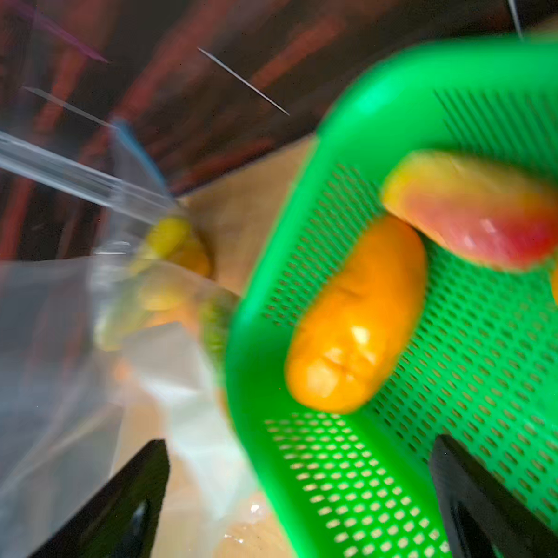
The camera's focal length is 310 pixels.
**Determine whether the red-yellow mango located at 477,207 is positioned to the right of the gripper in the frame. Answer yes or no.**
yes

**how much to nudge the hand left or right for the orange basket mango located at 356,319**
0.043 m to the right

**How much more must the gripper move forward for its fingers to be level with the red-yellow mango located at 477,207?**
0.118 m

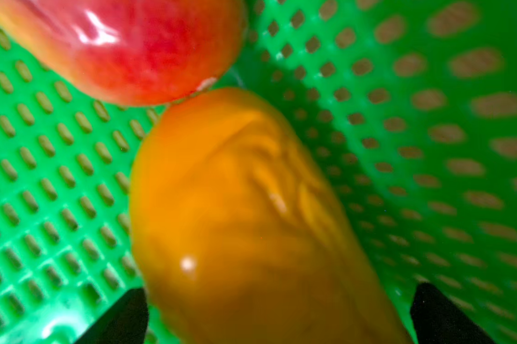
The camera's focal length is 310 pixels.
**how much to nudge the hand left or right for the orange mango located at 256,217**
0.005 m to the left

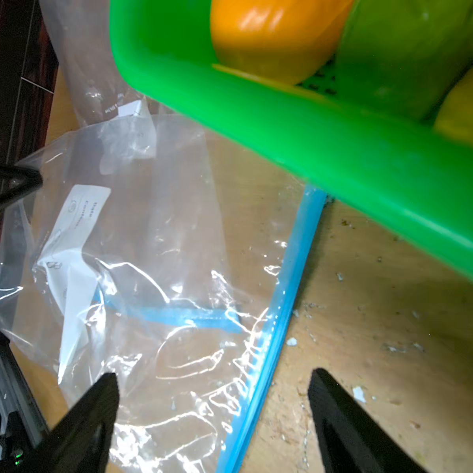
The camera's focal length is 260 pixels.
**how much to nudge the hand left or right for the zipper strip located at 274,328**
0.039 m to the right

